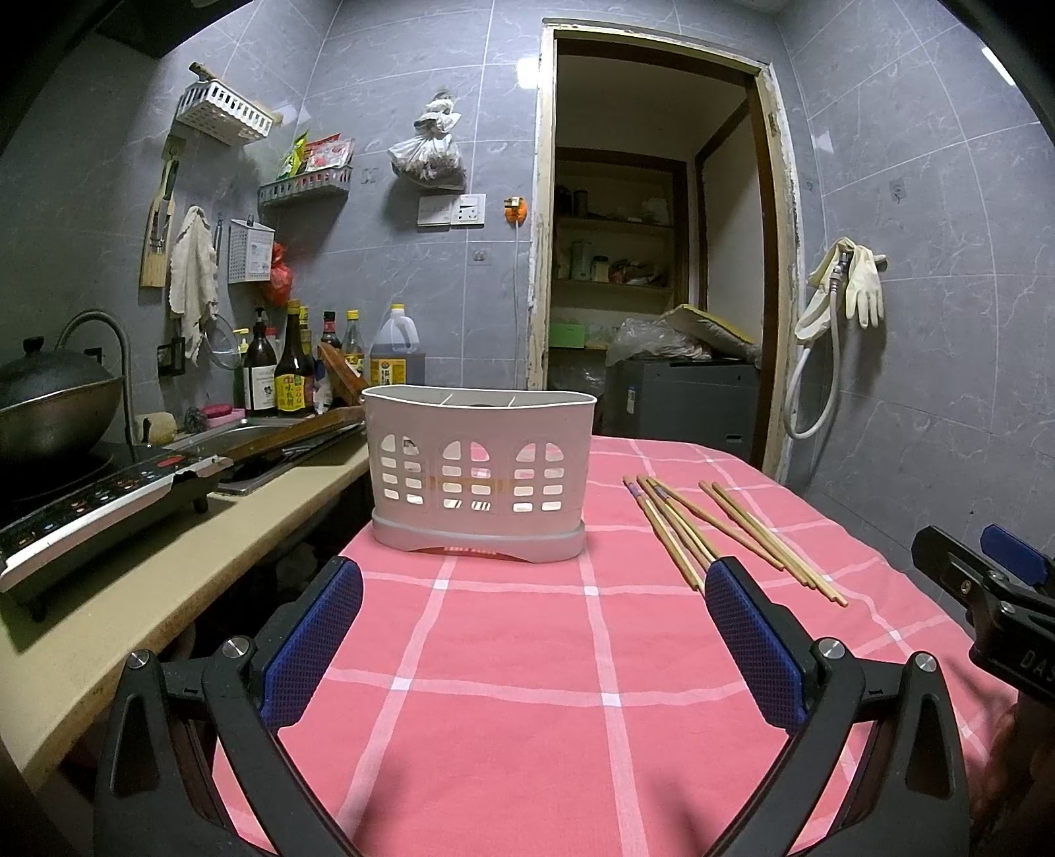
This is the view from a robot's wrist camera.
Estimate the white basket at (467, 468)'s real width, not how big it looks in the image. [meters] About 0.176 meters.
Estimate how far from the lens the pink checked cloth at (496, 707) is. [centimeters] About 16.7 centimeters.
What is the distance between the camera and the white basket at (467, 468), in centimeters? About 29.8 centimeters.
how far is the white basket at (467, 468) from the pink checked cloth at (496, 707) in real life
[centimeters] About 17.4 centimeters.
